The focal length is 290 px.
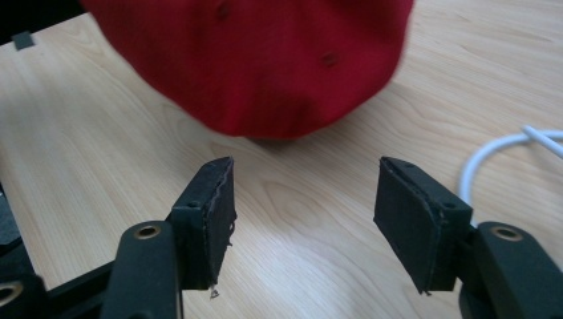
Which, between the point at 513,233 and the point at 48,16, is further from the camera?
the point at 48,16

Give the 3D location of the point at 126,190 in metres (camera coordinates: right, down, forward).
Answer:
(-0.104, 0.021, 0.194)

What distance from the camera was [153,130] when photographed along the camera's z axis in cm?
23.1

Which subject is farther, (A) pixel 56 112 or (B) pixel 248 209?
(A) pixel 56 112

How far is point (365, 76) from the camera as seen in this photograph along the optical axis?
0.155m

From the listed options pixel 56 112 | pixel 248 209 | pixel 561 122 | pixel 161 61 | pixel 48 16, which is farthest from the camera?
pixel 48 16

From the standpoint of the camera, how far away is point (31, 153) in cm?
22.8

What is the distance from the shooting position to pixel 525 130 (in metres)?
0.186

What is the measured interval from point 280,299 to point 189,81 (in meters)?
0.116

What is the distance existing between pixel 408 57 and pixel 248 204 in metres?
0.199

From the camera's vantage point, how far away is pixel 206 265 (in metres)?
0.071

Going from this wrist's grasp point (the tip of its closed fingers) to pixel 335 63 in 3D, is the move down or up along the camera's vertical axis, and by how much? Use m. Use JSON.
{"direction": "up", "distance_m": 0.056}

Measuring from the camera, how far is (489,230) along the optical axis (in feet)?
0.210

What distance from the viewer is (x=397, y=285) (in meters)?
0.140

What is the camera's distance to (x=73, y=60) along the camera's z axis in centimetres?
32.0

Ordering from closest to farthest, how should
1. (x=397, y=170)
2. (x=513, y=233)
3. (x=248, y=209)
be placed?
(x=513, y=233) → (x=397, y=170) → (x=248, y=209)

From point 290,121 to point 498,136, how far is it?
14.6 cm

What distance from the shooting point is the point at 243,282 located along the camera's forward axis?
0.486 feet

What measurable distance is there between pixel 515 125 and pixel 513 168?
0.041 meters

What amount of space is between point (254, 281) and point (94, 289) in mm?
96

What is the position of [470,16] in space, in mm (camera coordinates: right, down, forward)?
(198, -149, 299)

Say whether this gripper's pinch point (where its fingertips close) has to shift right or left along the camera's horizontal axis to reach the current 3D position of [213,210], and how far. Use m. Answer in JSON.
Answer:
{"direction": "left", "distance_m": 0.026}

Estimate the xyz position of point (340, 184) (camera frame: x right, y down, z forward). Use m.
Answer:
(0.037, 0.016, 0.181)

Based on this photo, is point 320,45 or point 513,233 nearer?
point 513,233

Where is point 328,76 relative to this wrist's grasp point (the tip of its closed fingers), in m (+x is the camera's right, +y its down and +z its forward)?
(0.016, -0.049, 0.037)

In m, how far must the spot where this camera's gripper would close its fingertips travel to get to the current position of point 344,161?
0.086

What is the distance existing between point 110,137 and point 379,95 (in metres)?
0.218
